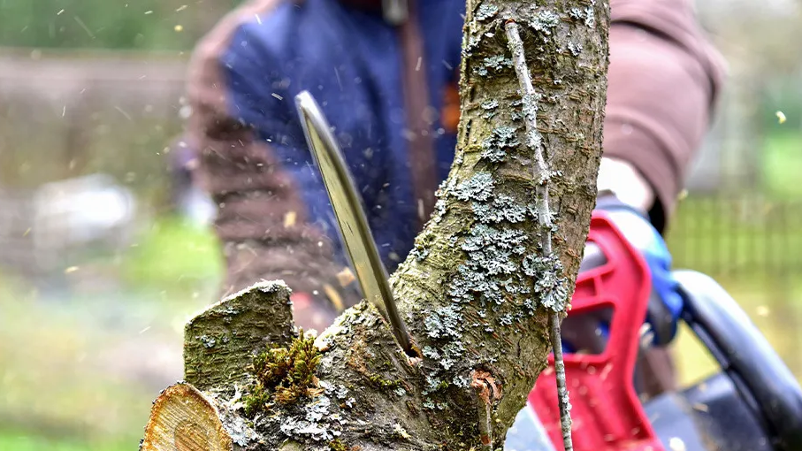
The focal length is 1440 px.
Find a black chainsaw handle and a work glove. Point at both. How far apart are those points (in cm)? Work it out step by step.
Black chainsaw handle: pixel (755, 374), depth ~ 92.9 cm
Work glove: pixel (655, 263), depth ~ 90.0 cm
Gap across the image ~ 9.9 cm
Depth gap = 92.9 - 90.0 = 2.9 cm
Distance = sqrt(gap across the image**2 + depth gap**2) = sqrt(9.9**2 + 2.9**2) = 10.3 cm
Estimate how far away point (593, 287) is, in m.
0.88
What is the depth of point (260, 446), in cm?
70.2
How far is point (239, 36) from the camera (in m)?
1.18
